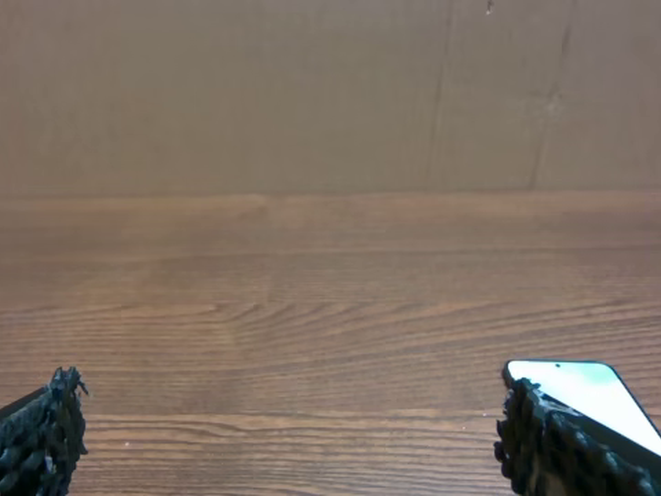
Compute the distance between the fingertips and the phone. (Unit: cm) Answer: 29.3 cm
